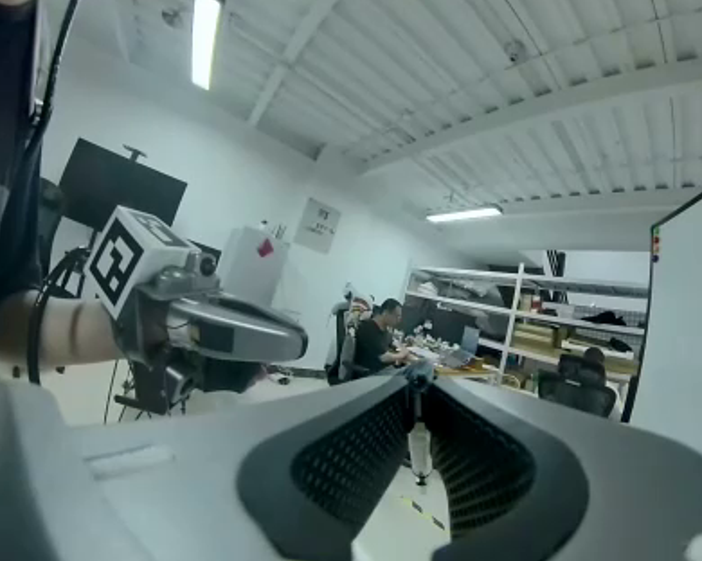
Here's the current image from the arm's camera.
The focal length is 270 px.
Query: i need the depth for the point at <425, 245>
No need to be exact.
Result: Somewhere near 4.24 m.
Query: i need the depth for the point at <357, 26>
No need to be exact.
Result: Somewhere near 1.41 m.
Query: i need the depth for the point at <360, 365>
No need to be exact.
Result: Somewhere near 2.21 m.
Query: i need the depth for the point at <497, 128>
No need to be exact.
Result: Somewhere near 1.64 m.
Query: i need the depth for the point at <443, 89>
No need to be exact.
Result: Somewhere near 1.70 m.
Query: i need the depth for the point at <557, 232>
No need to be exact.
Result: Somewhere near 2.80 m.
